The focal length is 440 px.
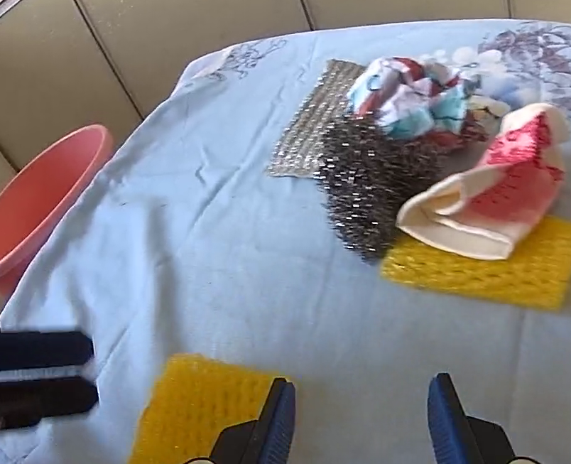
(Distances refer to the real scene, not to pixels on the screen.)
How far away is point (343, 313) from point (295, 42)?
308mm

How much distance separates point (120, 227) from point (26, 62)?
0.738 metres

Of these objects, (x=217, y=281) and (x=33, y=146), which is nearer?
(x=217, y=281)

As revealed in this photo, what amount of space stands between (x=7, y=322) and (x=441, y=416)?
12.34 inches

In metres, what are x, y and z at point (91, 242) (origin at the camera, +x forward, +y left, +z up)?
(0.315, 0.151, -0.005)

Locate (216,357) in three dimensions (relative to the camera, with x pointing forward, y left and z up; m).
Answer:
(0.201, 0.034, -0.058)

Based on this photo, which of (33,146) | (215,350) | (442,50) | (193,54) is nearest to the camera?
(215,350)

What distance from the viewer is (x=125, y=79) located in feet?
2.726

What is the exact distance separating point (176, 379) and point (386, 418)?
3.47 inches

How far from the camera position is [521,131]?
17.3 centimetres

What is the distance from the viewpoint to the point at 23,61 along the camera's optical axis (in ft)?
2.519

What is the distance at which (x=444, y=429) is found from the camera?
0.089 meters

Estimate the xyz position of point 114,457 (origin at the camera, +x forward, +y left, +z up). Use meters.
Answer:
(0.181, 0.088, -0.105)

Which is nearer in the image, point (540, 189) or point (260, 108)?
point (540, 189)

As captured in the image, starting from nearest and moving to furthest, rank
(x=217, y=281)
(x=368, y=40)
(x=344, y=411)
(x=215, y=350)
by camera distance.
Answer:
(x=344, y=411) < (x=215, y=350) < (x=217, y=281) < (x=368, y=40)

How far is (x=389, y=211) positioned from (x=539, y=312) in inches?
3.07

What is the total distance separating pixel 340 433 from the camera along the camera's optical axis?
0.507ft

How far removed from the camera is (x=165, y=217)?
0.297 meters

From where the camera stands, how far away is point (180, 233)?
0.278 meters

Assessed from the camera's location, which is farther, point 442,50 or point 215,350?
point 442,50

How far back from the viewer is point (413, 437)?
142mm

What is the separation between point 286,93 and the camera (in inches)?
14.03

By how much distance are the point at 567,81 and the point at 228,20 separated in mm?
666
